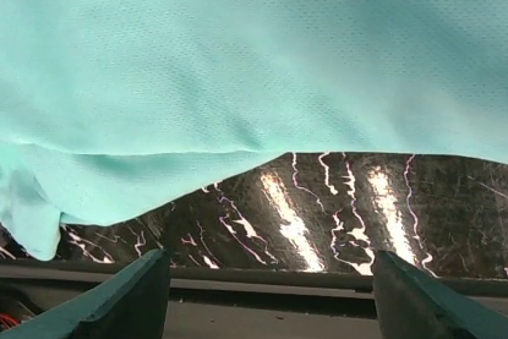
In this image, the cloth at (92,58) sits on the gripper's left.
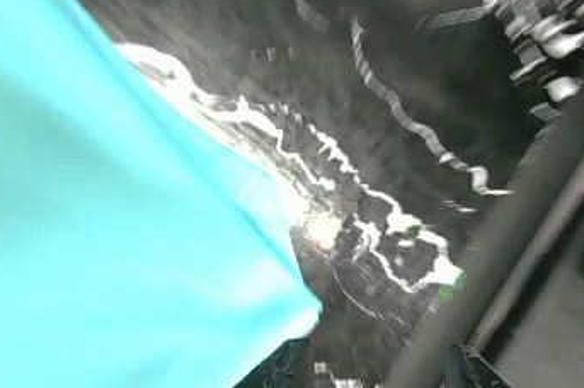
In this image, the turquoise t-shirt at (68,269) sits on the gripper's left.
